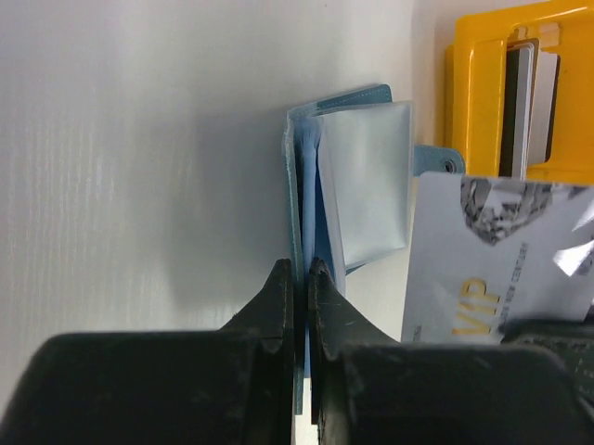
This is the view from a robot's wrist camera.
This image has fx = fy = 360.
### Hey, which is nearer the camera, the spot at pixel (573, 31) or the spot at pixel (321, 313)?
the spot at pixel (321, 313)

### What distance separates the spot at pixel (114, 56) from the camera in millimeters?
about 134 millimetres

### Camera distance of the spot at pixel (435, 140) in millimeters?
about 253 millimetres

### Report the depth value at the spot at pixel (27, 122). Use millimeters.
about 123 millimetres

